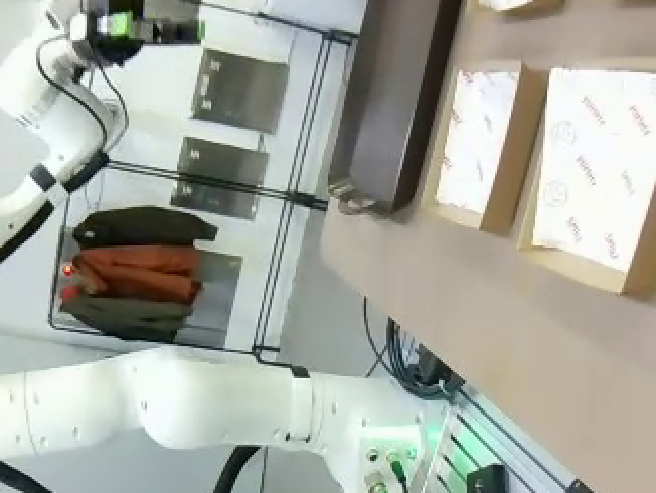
how much deeper in the frame is the surface at <113, 324> than the surface at <429, 79>
I need it in cm. Reply in plain English. Answer: The surface at <113, 324> is farther by 343.5 cm.
If you measured from the camera, would the surface at <608, 87> or the surface at <206, 339> be closer? Reply in plain English. Answer: The surface at <608, 87>, I think.
how far away is the surface at <494, 479> from the camera in this shot
I need it in cm. Reply in plain English. Answer: It's about 78.2 cm away.
